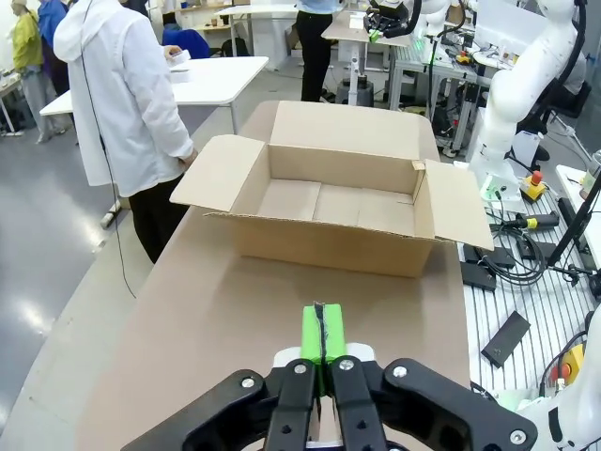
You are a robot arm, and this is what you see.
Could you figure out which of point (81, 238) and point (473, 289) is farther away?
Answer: Point (81, 238)
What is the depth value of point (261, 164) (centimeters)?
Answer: 72.5cm
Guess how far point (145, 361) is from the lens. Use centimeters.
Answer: 48.7cm
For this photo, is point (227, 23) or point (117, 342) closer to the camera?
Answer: Point (117, 342)
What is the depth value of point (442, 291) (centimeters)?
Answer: 59.1cm
